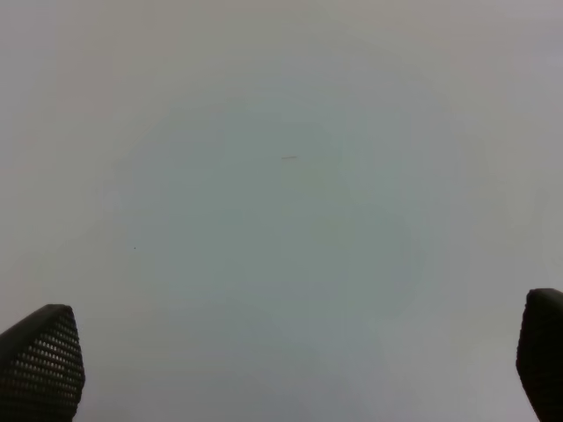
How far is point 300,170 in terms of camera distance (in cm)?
44.7

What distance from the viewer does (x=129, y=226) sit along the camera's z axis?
1.375 ft

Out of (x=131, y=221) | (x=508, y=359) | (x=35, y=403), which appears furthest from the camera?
(x=131, y=221)

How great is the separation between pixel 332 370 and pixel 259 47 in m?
0.321

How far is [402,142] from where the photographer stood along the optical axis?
461 mm

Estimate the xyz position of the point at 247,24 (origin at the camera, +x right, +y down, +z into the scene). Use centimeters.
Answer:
(-3.7, -19.0, 54.4)

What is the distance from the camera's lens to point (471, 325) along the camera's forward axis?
37.3 centimetres

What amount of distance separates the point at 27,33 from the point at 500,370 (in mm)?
515

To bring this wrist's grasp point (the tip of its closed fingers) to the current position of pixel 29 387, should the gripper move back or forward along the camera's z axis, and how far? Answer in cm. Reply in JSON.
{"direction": "back", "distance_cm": 2.0}

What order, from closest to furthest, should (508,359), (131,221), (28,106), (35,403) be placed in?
(35,403), (508,359), (131,221), (28,106)

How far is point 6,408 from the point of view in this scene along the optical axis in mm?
93

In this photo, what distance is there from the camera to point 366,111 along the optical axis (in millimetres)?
481

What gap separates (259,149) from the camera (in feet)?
1.506

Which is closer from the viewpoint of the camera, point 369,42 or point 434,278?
point 434,278

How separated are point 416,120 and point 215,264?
0.718 ft

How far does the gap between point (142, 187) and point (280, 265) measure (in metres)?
0.133

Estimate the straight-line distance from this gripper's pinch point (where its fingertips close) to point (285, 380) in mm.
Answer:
248

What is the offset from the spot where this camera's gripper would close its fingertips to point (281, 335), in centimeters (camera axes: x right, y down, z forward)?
(-0.5, 5.7, 25.1)

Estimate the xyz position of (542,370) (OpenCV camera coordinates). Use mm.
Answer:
(52, 32, 110)

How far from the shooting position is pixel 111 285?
0.393 meters

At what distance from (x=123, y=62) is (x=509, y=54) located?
1.206 feet

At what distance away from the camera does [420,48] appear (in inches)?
20.60

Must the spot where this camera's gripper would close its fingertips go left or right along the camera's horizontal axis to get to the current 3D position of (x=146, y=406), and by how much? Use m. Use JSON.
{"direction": "left", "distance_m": 0.092}

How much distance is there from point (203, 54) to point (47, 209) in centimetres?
20.8

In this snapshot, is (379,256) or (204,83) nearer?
(379,256)

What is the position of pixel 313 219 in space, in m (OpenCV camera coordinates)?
(0.023, 0.006, 0.421)
